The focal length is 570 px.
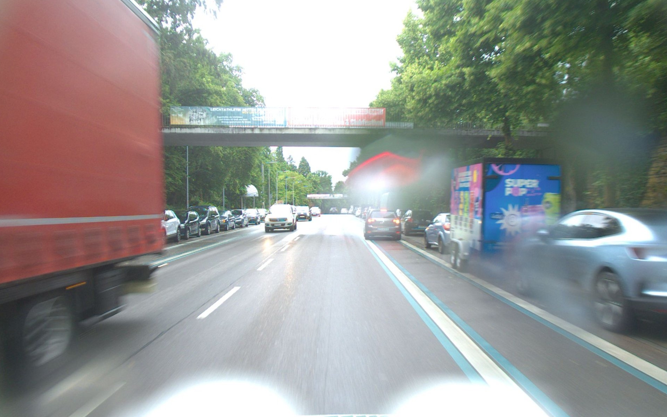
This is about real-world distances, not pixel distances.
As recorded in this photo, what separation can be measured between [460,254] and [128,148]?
363 inches

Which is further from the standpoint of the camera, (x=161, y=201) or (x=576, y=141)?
(x=576, y=141)

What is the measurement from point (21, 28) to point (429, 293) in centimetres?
765

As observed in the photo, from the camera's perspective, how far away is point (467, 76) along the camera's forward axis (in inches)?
882

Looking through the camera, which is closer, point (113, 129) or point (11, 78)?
point (11, 78)

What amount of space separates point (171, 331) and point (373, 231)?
19.9 m

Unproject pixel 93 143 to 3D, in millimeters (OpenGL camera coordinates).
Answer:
(-2473, 645, -5854)

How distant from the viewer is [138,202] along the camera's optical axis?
712 cm

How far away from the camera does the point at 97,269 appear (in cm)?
590

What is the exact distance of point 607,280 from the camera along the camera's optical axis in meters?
7.41

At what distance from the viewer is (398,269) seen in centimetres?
1410

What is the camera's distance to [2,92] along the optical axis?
424 cm

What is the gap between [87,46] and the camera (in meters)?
5.79

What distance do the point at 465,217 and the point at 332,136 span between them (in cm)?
1564

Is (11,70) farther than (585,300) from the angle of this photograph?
No

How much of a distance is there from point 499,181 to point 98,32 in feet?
29.8

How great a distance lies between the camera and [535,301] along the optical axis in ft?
31.3

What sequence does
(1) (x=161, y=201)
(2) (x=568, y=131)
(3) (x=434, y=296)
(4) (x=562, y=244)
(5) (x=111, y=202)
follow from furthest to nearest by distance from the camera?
(2) (x=568, y=131)
(3) (x=434, y=296)
(4) (x=562, y=244)
(1) (x=161, y=201)
(5) (x=111, y=202)

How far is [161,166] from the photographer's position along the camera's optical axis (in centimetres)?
803

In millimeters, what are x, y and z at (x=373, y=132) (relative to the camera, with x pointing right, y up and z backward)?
(2035, 3687, -28893)

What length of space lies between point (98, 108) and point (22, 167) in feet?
5.43

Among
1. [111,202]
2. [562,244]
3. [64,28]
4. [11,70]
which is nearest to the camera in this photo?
[11,70]

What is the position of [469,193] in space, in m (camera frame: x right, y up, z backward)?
(3.39, 0.37, -14.02)
